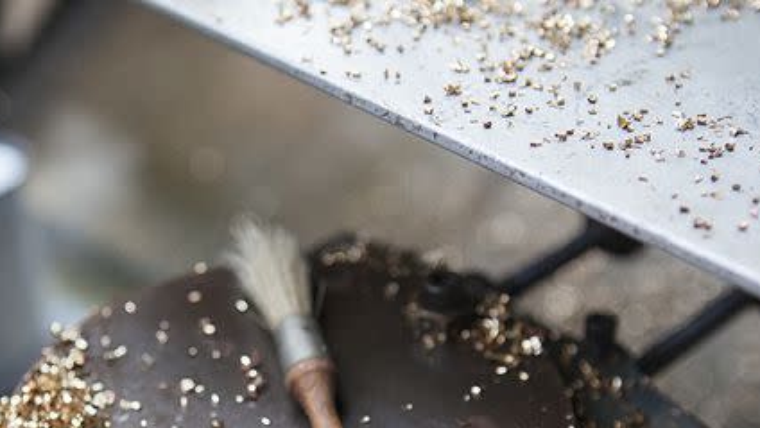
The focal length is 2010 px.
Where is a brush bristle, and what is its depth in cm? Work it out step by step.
Position in the image: (269, 269)
Opposite edges: (241, 217), (294, 314)
Apparent size = √((294 − 241)² + (314 − 217)²) = 111 px
Actual size ≈ 4.3 cm
Depth = focal length × actual size ÷ apparent size = 2010 × 4.3 ÷ 111 = 77.9 cm
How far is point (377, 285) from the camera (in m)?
0.799
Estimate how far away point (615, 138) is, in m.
0.723
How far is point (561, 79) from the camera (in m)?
0.763
